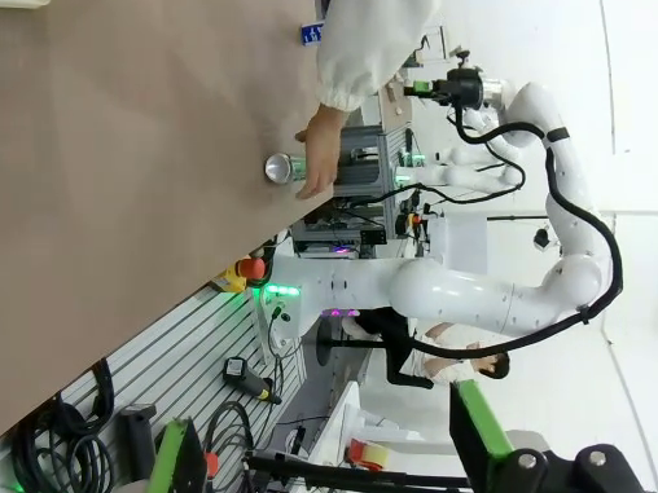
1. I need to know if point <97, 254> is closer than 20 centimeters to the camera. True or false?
false
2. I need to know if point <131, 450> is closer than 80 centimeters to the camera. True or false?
true
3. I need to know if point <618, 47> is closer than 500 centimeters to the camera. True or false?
true
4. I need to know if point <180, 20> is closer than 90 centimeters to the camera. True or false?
true
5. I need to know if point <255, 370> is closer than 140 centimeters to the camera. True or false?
true
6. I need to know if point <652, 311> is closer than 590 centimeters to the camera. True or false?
true
